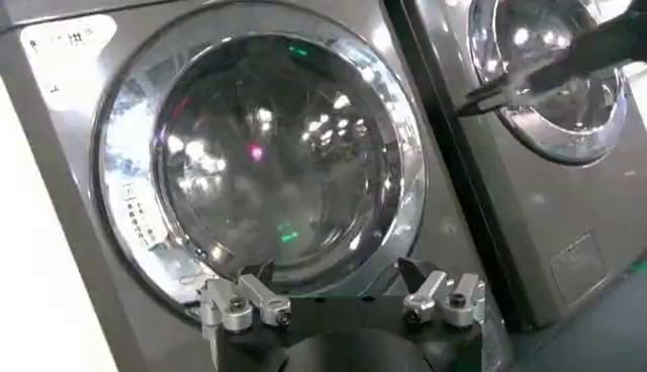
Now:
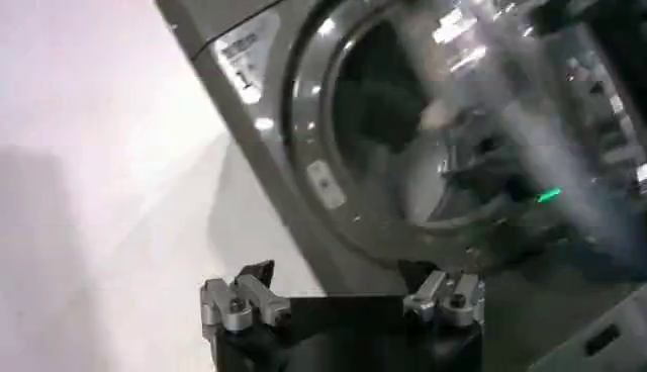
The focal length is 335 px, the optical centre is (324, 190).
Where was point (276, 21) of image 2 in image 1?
[111, 28]
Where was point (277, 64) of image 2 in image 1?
[101, 74]
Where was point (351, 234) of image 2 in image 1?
[155, 278]
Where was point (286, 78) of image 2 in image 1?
[109, 92]
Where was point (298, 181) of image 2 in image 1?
[100, 210]
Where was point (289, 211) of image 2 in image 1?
[83, 244]
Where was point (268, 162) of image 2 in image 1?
[66, 182]
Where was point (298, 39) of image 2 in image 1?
[134, 55]
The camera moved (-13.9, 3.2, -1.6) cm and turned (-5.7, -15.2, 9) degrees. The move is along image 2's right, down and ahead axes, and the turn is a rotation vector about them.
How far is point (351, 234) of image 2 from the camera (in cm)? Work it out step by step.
In image 1: (155, 278)
Lens distortion: small
With the camera's turn undone = (155, 278) rotated by (5.7, 15.2, -9) degrees = (269, 253)
Shift in x = 269 - 351 = -82 px
Pixels from centre = 269 - 324 = -55 px
Depth = (focal length * move right - pixels from centre * move ahead) / shift = (335 * (-13.9) - (-55) * (-1.6)) / (-82) = (-4656.5 - 88) / (-82) = -4744.5 / (-82) = 57.9 cm
